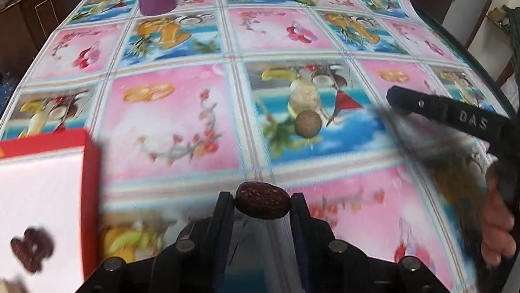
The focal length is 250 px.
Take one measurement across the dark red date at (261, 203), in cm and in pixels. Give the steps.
Actual span: about 1.9 cm
Opposite edges: (257, 218), (268, 183)
Span in pixels = sqrt((268 - 257)^2 + (218 - 183)^2) = 37 px
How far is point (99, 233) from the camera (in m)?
0.14
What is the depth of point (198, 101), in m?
0.22
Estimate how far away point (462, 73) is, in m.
0.33
